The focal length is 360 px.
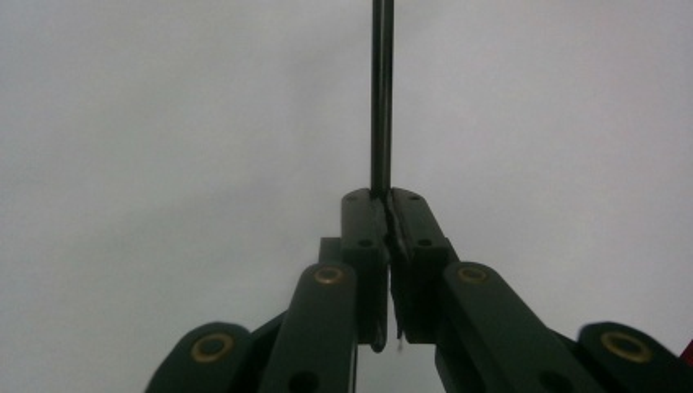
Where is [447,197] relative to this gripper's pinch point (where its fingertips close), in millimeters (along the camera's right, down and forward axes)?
(34, -6, 42)

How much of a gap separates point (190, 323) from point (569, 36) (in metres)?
0.229

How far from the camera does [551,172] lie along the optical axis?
0.170 m

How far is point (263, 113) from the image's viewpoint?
143 millimetres

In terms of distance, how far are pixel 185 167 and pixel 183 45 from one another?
2.00 inches

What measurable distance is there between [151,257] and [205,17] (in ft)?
0.323

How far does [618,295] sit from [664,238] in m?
0.044

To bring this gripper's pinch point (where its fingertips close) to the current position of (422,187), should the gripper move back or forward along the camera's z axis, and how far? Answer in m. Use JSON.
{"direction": "forward", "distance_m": 0.041}

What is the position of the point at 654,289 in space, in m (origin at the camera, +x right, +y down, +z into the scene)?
(0.151, 0.045, 0.172)

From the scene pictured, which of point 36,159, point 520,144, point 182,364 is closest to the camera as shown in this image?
point 182,364

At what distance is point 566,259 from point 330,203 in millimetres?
113

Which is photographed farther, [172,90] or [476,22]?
[476,22]

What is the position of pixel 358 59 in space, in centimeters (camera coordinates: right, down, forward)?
(0.6, -6.1, 15.8)

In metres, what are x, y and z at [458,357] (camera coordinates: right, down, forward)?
(0.021, 0.030, 0.065)

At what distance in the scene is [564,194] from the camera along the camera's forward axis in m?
0.170

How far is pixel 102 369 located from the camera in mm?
115

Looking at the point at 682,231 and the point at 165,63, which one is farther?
the point at 682,231

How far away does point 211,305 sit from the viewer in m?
0.126

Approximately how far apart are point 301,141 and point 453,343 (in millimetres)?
100

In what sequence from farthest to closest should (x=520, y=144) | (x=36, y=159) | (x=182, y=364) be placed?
(x=520, y=144), (x=36, y=159), (x=182, y=364)

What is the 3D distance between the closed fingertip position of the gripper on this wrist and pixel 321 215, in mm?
35

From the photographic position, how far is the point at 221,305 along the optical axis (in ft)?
0.415

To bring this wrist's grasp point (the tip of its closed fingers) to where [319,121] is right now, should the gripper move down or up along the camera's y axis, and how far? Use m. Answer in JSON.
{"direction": "up", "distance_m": 0.038}

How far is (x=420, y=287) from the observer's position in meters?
0.075

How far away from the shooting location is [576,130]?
179 millimetres

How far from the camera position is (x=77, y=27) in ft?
0.436

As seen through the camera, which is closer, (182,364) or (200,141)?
(182,364)
